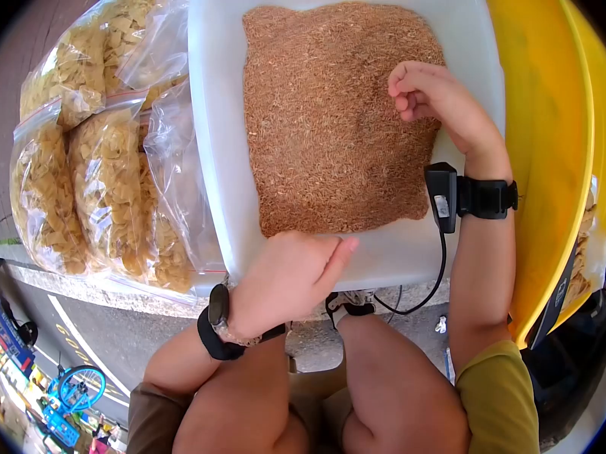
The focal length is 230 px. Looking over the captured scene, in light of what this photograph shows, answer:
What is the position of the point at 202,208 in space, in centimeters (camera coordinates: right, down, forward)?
(-9.2, -1.8, 20.0)

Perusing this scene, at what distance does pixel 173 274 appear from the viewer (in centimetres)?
22.3

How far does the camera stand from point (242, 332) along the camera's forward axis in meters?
0.188

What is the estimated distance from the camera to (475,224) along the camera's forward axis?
18.4 cm

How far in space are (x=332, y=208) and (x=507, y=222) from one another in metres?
0.212

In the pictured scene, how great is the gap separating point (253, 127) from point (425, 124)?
0.711 ft

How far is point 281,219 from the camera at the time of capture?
30.5 cm

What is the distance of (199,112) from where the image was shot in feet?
0.562

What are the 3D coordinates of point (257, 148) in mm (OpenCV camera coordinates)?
(-54, -95, 265)

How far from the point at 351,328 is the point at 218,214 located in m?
0.273

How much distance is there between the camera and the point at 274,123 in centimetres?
26.1

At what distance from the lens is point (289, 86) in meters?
0.251

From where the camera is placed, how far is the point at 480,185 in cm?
16.4

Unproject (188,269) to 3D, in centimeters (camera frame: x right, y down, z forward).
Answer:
(-13.0, 4.8, 23.9)

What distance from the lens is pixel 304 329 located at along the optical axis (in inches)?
30.50
